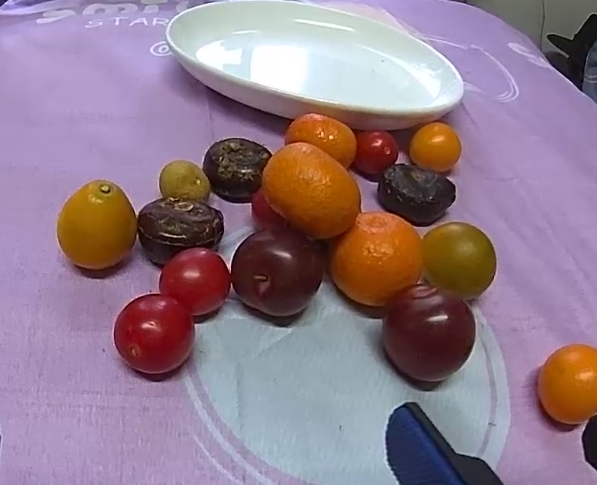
The yellow kumquat at [96, 225] and the green-orange fruit at [458, 259] are 170 millimetres apart.
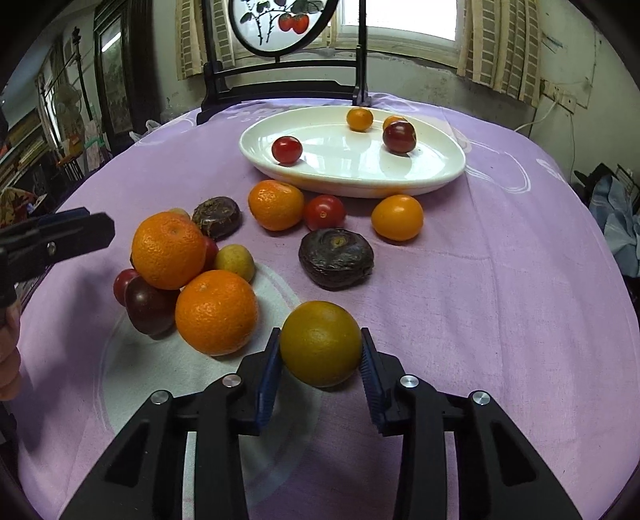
Point [281, 243] and the purple-clothed bench at [500, 288] are 168 millimetres apart.
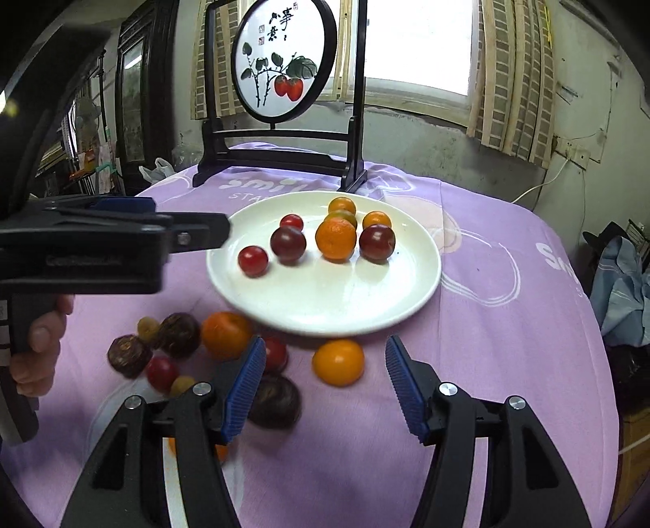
The white plate at [325, 301] and point [144, 387] are 192 millimetres apart.
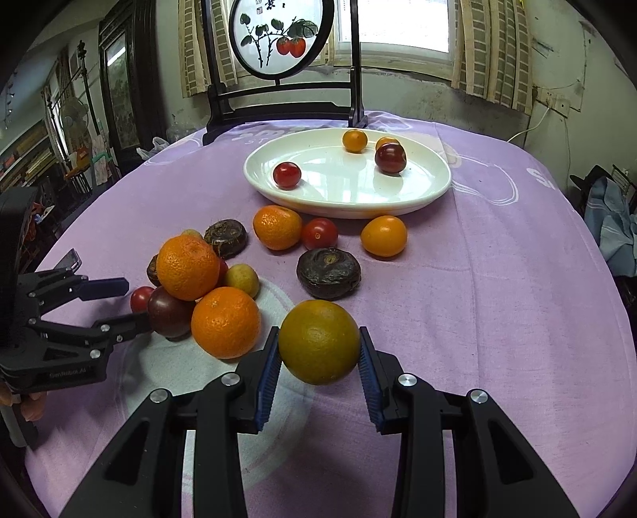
The yellow-green round fruit at [318, 341] and the black wooden screen stand at [278, 108] are 537 millimetres apart.
